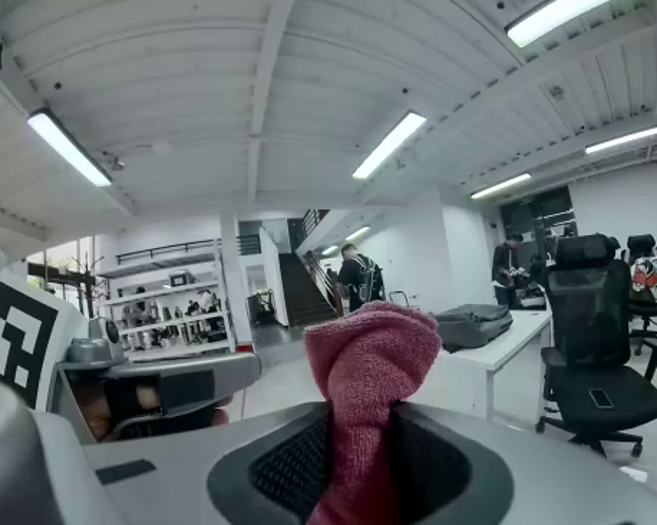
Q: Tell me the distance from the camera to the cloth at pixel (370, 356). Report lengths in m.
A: 0.09 metres
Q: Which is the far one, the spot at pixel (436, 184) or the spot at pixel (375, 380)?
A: the spot at pixel (436, 184)
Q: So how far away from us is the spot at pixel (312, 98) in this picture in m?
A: 1.94 metres
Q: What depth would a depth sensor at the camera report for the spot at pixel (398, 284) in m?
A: 5.13 metres
